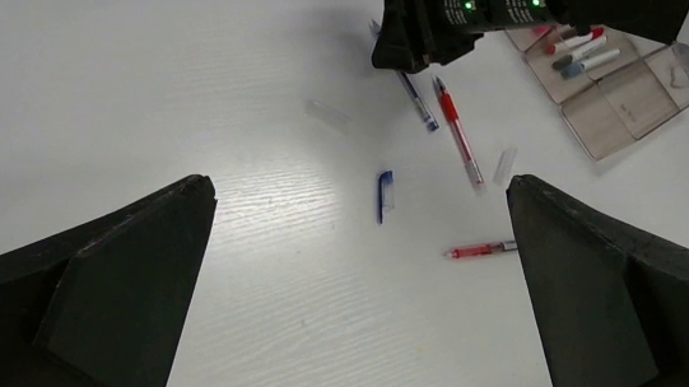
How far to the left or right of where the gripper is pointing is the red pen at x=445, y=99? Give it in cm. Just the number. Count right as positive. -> 7.5
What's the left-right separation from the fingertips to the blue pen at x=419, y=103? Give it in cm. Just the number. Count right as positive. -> 4.7
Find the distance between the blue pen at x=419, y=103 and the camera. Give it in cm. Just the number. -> 50.3
